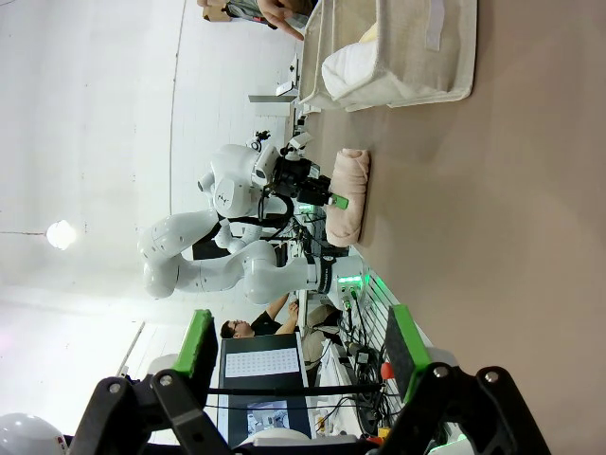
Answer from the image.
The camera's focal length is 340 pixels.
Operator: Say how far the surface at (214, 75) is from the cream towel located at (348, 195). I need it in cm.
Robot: It comes to 462.4cm.
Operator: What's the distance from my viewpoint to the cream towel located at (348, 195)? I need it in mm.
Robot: Around 738mm.
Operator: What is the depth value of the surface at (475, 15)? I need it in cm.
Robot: Its depth is about 31.3cm.
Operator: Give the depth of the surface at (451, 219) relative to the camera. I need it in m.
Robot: It's 0.408m away.
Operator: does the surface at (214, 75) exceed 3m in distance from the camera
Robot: Yes
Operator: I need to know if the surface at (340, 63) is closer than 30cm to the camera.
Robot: No
